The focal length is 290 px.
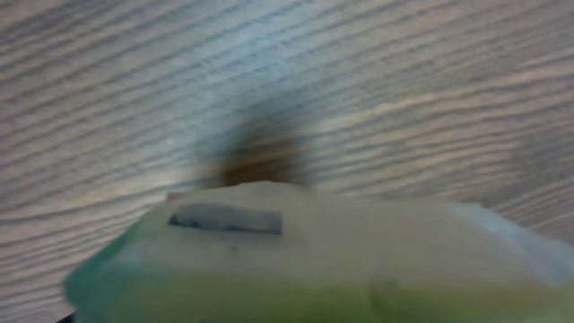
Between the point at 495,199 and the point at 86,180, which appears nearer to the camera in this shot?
the point at 86,180

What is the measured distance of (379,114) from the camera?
0.172 m

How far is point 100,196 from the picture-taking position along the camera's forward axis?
0.531 ft

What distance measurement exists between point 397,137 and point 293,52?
79mm

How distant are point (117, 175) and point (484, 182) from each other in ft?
0.730

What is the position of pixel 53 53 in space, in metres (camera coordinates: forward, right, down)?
(0.150, -0.122, -0.056)

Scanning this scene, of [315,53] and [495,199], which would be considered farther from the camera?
[495,199]

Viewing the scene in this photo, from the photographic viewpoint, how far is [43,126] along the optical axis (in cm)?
15.4

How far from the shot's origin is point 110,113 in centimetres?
15.6

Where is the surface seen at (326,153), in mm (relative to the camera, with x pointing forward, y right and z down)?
(172, 23, -5)

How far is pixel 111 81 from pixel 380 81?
0.149 metres

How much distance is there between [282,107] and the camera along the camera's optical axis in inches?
6.52

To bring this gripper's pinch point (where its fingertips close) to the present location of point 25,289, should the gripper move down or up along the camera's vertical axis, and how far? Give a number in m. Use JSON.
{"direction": "down", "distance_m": 0.039}

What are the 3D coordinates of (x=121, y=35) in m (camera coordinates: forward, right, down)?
(0.152, -0.087, -0.067)

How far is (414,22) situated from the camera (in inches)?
6.56

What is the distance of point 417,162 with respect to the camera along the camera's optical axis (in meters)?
0.179

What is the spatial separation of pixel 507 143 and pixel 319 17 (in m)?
0.141

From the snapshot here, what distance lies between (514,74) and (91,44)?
0.243 metres

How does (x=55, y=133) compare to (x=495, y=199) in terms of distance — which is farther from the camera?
(x=495, y=199)

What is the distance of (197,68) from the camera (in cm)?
15.8

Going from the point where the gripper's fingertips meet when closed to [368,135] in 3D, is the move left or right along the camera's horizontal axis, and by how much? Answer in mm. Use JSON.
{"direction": "right", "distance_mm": 49}

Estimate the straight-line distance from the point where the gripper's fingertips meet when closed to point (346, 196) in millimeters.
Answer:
91

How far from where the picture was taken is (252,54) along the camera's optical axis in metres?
0.160

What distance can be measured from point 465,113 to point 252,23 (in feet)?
0.450

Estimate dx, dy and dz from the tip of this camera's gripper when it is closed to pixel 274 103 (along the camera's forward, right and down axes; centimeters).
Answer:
(7.0, -0.6, -6.7)
